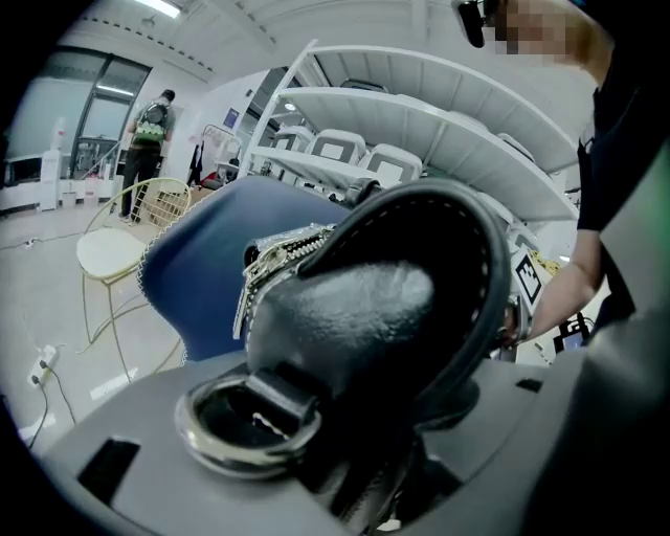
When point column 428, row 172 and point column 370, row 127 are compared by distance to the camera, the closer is point column 428, row 172.
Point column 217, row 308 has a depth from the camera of 0.227 m.
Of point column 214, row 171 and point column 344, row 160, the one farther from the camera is point column 214, row 171.
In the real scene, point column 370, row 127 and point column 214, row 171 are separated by 3.655 m, point to point.
